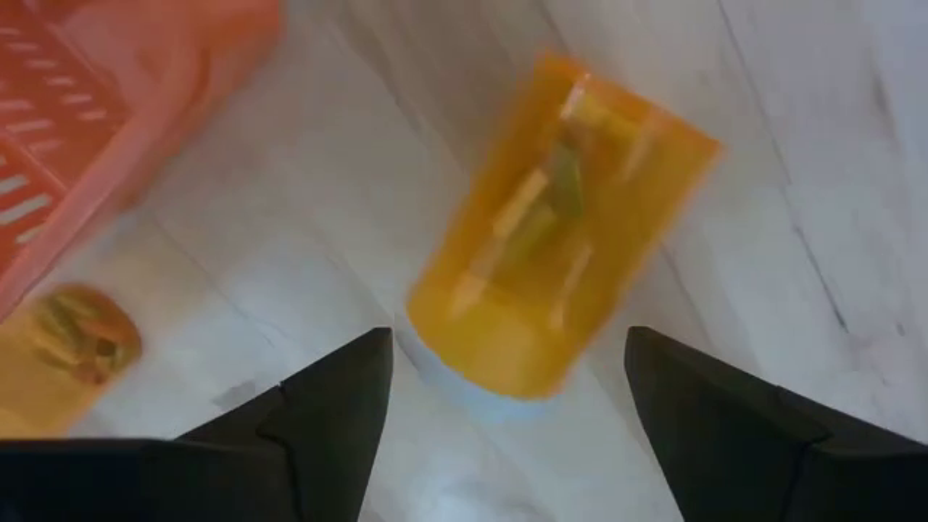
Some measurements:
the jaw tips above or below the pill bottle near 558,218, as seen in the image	below
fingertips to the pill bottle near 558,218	3 cm
